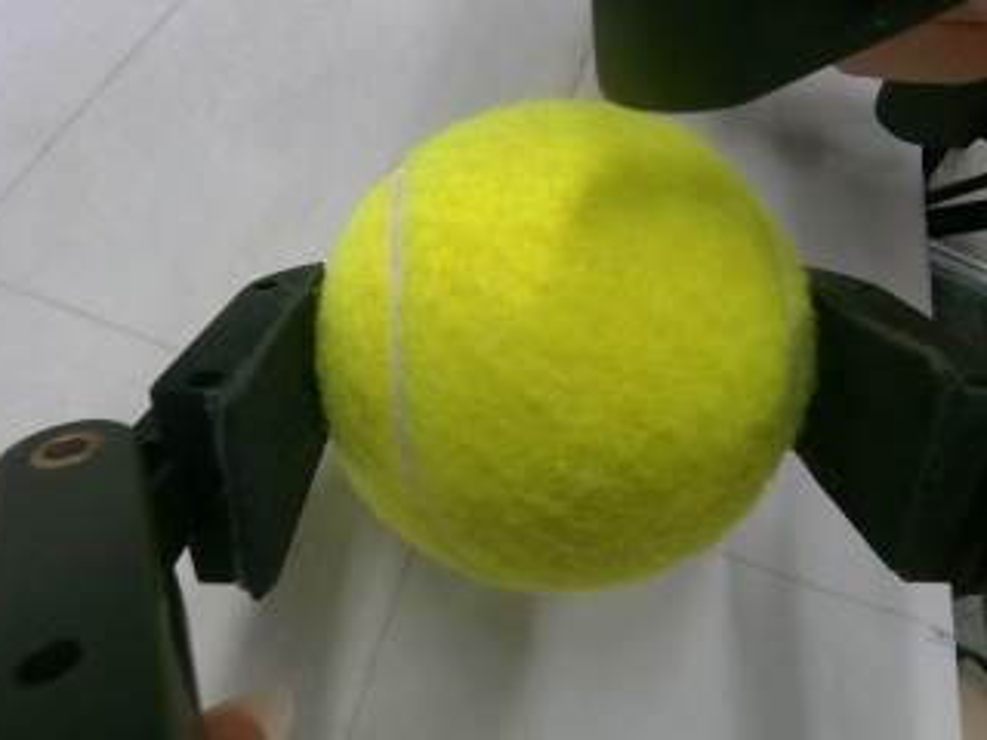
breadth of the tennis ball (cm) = 6
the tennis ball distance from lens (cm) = 6
